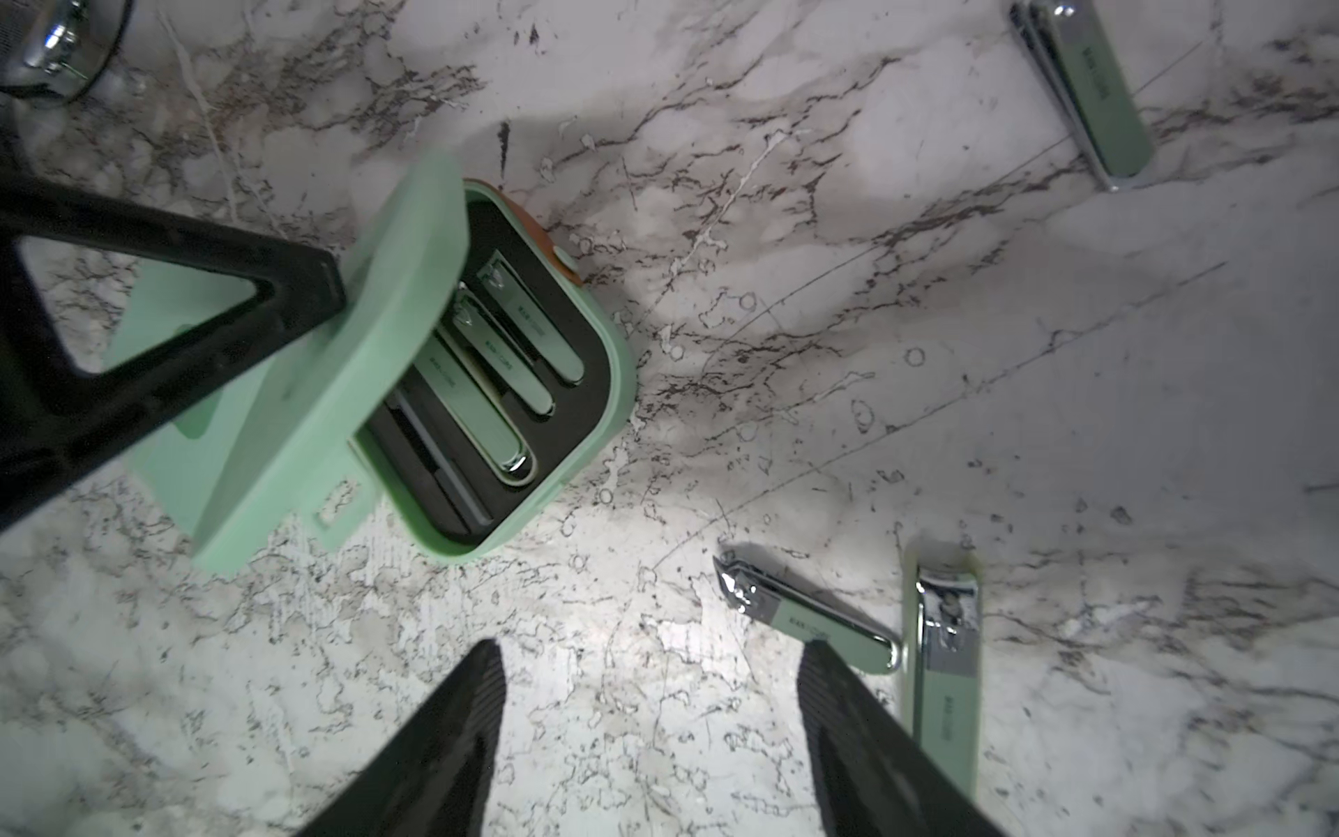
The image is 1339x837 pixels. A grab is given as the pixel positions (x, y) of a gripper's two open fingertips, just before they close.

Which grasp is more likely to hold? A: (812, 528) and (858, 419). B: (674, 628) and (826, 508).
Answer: B

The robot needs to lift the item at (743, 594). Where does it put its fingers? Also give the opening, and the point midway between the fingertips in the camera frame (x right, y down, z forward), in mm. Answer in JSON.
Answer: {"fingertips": [[767, 654], [807, 549]], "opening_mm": 36, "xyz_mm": [44, 60, 154]}

